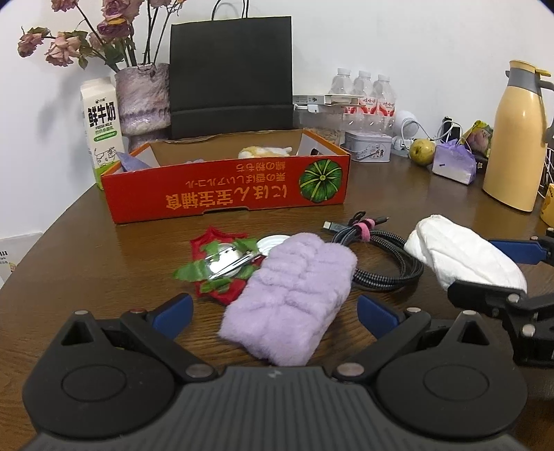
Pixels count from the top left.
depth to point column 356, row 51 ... 539 mm.
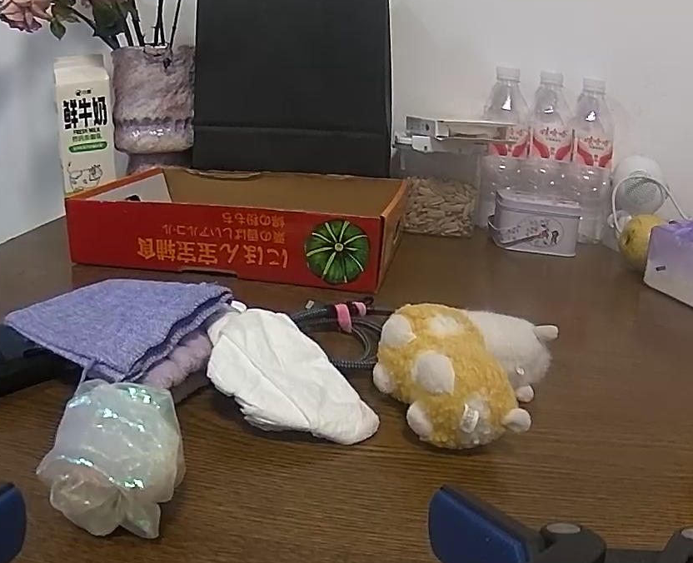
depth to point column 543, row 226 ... 729 mm.
